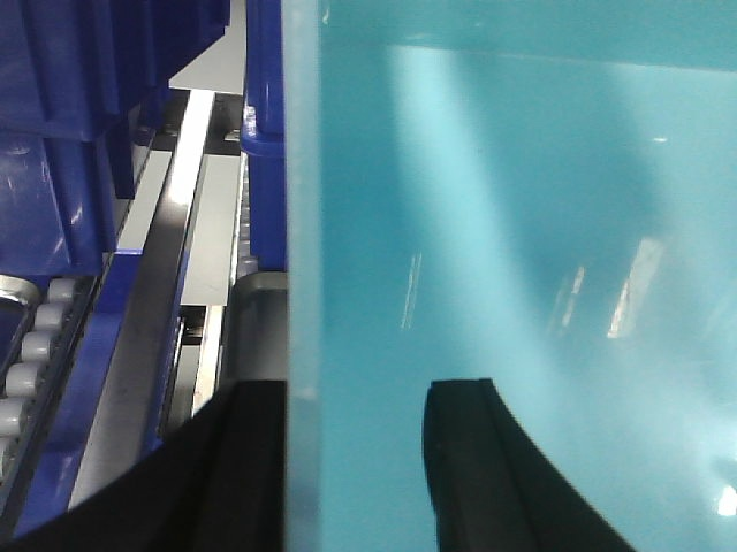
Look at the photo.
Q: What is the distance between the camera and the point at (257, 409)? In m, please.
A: 0.095 meters.
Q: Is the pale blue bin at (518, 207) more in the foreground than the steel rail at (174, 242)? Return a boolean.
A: True
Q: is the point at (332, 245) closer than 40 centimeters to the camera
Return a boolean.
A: True
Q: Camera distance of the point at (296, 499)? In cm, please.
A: 9.0 centimeters.
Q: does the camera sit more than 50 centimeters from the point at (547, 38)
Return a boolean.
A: False
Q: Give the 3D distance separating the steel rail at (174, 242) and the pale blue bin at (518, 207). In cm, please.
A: 45.3 centimeters.
